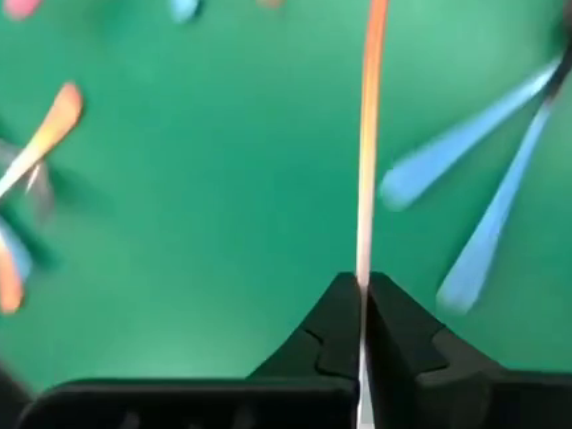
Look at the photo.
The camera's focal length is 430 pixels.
- Report the depth value at point (x=456, y=1). Reply in plain English.
- Estimated at 203 millimeters.
- Report the depth value at point (x=231, y=8). Reply in plain English.
- Estimated at 246 millimeters.
- Report the depth value at point (x=32, y=174). Reply in plain English.
- Estimated at 321 millimeters.
- Report the depth value at point (x=385, y=257). Reply in plain English.
- Estimated at 238 millimeters.
- Report the depth value at point (x=468, y=254). Reply in plain English.
- Estimated at 220 millimeters.
- Report the depth value at point (x=101, y=148). Reply in plain English.
- Estimated at 296 millimeters.
- Find the depth of point (x=527, y=180). Reply in plain English.
- The depth is 204 millimeters.
- dist point (x=231, y=8) to point (x=456, y=1)? Reply in plain English.
- That's roughly 122 millimeters.
